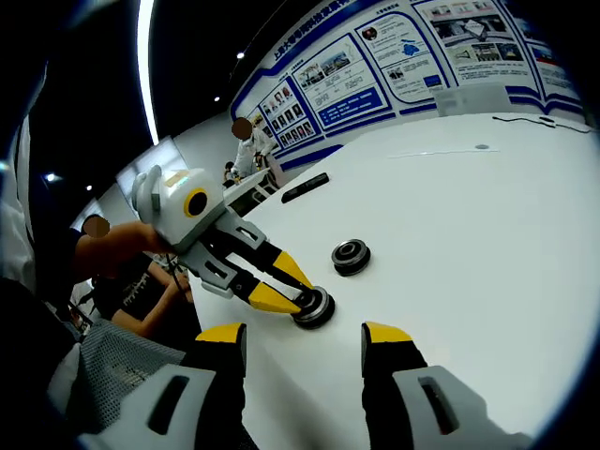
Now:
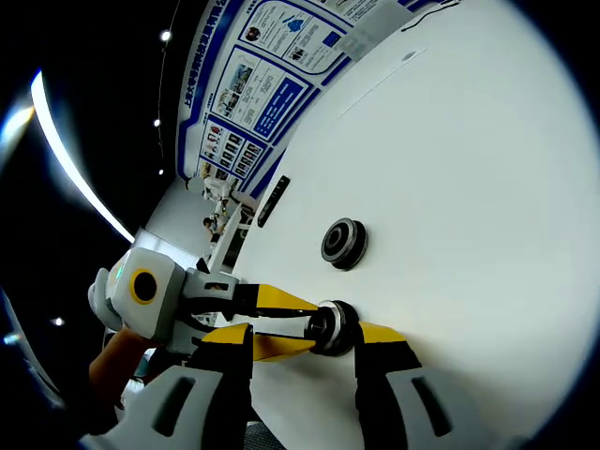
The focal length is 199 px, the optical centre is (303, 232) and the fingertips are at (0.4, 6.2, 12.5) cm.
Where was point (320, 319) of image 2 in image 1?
[310, 296]
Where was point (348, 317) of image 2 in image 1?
[329, 306]
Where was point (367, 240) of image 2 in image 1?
[368, 263]
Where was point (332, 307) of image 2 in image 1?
[322, 293]
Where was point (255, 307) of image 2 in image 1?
[271, 264]
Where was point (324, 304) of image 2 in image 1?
[318, 288]
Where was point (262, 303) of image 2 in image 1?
[278, 264]
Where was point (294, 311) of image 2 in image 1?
[296, 282]
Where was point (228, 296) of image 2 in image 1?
[253, 246]
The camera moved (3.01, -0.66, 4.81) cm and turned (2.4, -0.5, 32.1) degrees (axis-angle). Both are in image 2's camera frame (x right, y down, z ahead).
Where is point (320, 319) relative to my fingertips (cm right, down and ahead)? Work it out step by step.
Match in image 1: (310, 296)
Lens distortion: too large to triangulate
Depth by eye ≈ 13.2 cm
Right of the camera ≈ 1.2 cm
Down from the camera ≈ 6.2 cm
Offset = (right, down, depth) - fingertips = (1.2, 6.2, 13.2) - (0.4, 6.2, 12.5) = (0.8, 0.0, 0.7) cm
Is that point where the fingertips would close? maybe
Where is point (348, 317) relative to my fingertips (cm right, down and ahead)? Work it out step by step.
Match in image 1: (329, 306)
Lens distortion: too large to triangulate
Depth by eye ≈ 12.3 cm
Right of the camera ≈ 3.0 cm
Down from the camera ≈ 5.8 cm
Offset = (right, down, depth) - fingertips = (3.0, 5.8, 12.3) - (0.4, 6.2, 12.5) = (2.6, -0.4, -0.2) cm
Is that point where the fingertips would close? maybe
